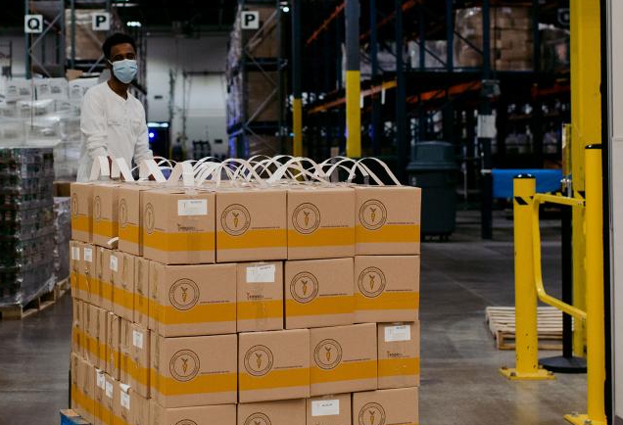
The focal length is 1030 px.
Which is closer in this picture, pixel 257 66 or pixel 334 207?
pixel 334 207

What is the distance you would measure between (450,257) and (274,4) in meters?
8.54

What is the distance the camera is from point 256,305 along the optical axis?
3922 millimetres

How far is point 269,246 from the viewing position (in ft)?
13.0

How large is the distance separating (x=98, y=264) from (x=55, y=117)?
318 inches

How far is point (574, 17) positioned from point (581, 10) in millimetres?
224

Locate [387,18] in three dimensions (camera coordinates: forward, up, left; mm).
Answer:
(21065, 3931, -1527)

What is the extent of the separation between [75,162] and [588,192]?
322 inches

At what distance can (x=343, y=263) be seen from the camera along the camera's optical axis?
4064mm

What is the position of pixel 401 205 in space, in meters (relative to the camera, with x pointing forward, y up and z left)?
(4.21, 0.03, -0.36)

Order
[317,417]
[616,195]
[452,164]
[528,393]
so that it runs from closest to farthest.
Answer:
[317,417] < [616,195] < [528,393] < [452,164]

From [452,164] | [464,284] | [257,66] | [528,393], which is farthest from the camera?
[257,66]

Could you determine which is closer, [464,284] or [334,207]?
[334,207]

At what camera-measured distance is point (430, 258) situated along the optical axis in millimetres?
14353

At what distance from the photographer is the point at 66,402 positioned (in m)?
5.97

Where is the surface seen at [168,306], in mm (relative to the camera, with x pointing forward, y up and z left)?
(3779, -346, 526)

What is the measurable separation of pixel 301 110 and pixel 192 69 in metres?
20.5

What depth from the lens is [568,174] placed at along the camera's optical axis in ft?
23.6

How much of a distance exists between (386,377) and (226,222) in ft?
3.02

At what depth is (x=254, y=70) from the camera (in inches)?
851

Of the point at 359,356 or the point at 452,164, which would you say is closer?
the point at 359,356

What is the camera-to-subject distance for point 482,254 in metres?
14.7

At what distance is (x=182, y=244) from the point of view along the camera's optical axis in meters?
3.81
